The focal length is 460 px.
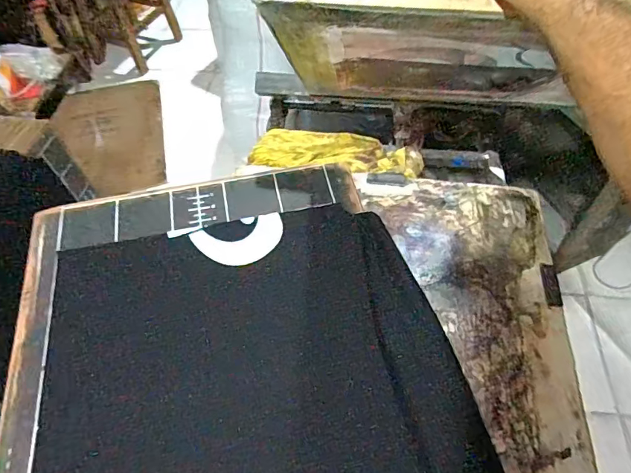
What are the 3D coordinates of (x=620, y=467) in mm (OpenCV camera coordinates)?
(841, 638, 1258)

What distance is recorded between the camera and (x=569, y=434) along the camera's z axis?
621 mm

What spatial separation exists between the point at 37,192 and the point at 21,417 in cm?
86.4

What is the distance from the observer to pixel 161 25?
2484 mm

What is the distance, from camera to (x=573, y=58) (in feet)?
0.965

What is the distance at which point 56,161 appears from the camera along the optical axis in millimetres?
1352

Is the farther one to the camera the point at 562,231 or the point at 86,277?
the point at 562,231

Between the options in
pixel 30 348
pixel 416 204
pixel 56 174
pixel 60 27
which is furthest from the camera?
pixel 60 27

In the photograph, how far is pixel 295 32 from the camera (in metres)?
0.466

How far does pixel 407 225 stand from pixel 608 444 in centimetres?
100.3

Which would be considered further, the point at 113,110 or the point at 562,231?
the point at 113,110

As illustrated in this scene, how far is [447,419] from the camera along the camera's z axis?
61.4cm

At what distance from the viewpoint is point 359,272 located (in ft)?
2.489

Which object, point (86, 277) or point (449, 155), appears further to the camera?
point (449, 155)

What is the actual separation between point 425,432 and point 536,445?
5.98 inches

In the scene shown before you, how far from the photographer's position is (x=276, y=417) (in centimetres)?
65.8

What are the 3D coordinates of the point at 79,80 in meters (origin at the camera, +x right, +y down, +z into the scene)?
(-1.214, -0.801, 2.341)

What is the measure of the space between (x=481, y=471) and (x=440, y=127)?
780 mm

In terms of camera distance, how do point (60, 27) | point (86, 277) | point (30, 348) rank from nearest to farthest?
point (30, 348) → point (86, 277) → point (60, 27)

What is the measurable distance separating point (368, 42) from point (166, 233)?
508 millimetres

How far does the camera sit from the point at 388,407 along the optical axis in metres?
0.639

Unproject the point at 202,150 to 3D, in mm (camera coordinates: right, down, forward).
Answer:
(-514, -390, 2065)

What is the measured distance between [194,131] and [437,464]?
1.906 meters
